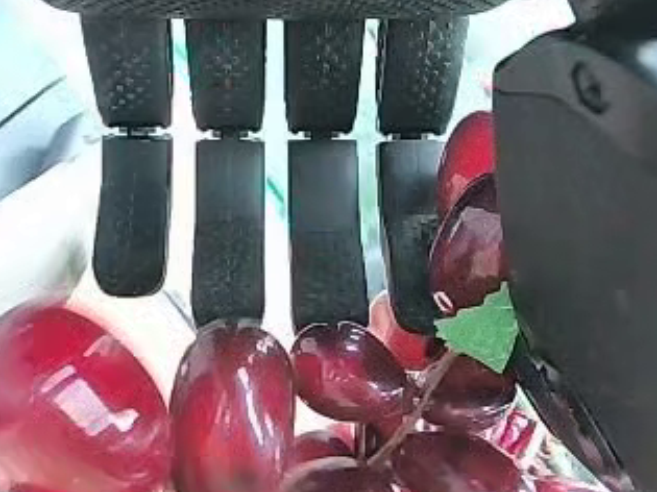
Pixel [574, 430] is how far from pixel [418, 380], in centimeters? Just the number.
2.5

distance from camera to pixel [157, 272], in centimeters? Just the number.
12.8

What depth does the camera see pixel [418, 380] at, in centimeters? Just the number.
10.8

